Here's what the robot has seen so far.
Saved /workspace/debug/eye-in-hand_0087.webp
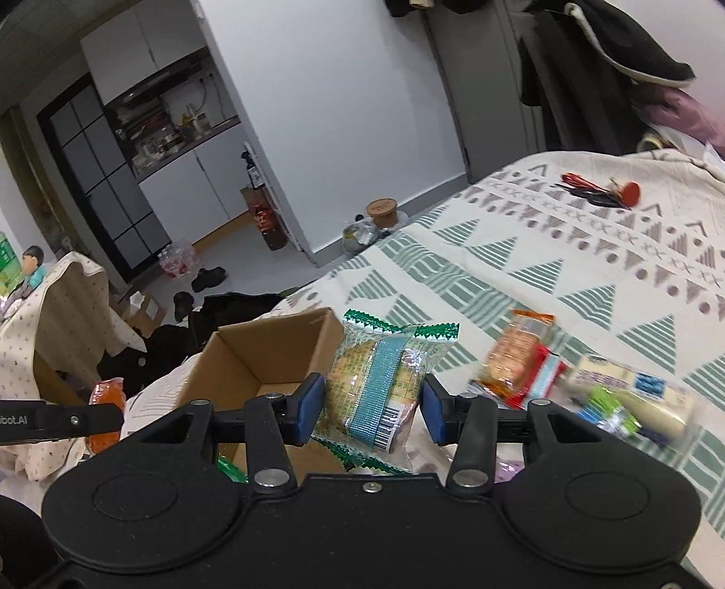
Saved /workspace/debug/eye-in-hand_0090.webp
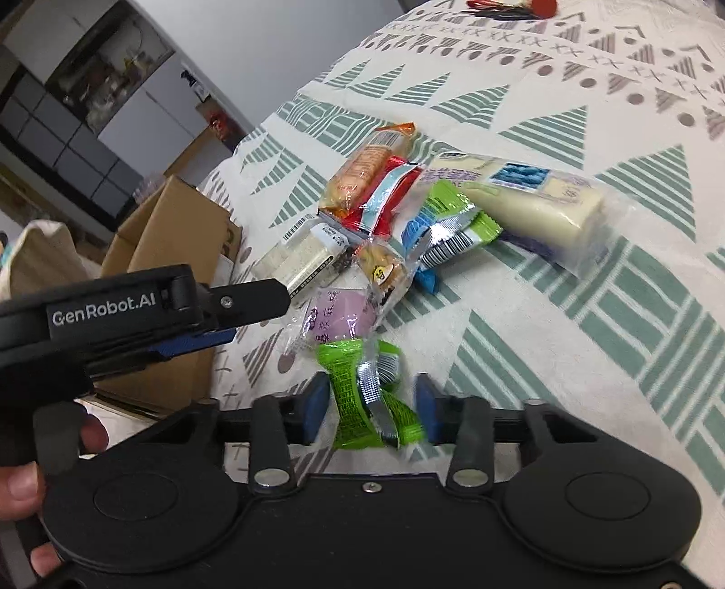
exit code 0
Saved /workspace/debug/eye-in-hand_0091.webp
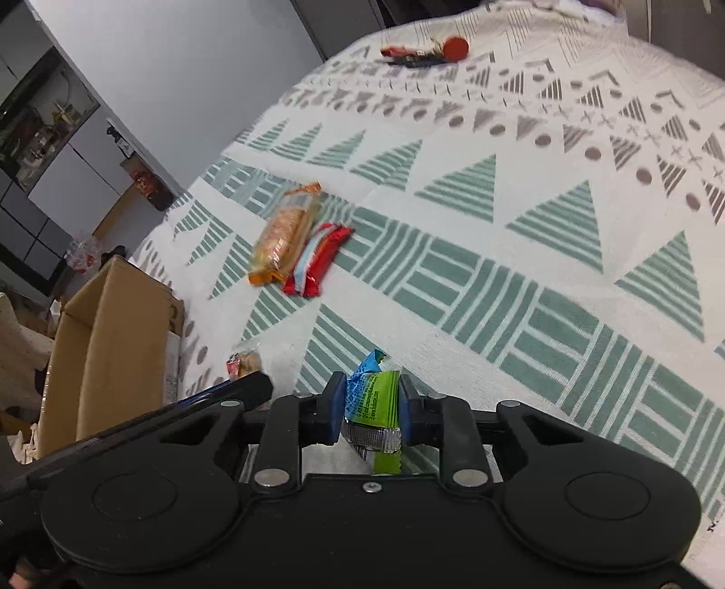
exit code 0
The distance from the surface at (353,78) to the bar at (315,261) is 35.3 centimeters.
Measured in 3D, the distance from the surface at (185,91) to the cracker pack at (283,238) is 127.5 centimeters.
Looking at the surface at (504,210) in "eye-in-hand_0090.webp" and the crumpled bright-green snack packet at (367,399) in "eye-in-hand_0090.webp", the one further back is the surface at (504,210) in "eye-in-hand_0090.webp".
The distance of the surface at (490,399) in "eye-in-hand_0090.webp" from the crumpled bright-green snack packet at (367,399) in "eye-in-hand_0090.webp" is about 5.7 centimeters.
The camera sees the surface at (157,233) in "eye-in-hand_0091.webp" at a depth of 43.1 centimeters.
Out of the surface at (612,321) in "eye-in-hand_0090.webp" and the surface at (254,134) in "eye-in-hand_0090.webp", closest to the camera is the surface at (612,321) in "eye-in-hand_0090.webp".
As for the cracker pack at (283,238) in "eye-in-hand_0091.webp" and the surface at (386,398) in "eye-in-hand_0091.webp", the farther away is the cracker pack at (283,238) in "eye-in-hand_0091.webp".
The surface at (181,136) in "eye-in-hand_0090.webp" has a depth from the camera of 200.9 centimeters.
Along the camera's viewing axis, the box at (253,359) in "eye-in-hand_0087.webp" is 35.9 centimeters out.
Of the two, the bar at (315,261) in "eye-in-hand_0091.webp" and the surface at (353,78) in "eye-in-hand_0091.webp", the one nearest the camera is the bar at (315,261) in "eye-in-hand_0091.webp".
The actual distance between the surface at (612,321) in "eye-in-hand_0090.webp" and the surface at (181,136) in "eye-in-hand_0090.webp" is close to 270.4 centimeters.
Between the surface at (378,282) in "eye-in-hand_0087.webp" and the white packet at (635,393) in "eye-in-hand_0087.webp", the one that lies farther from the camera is the surface at (378,282) in "eye-in-hand_0087.webp".
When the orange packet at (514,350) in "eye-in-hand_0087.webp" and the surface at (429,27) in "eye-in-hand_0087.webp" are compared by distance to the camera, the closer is the orange packet at (514,350) in "eye-in-hand_0087.webp".
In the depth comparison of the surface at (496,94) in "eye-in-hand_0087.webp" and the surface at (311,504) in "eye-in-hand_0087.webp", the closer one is the surface at (311,504) in "eye-in-hand_0087.webp".
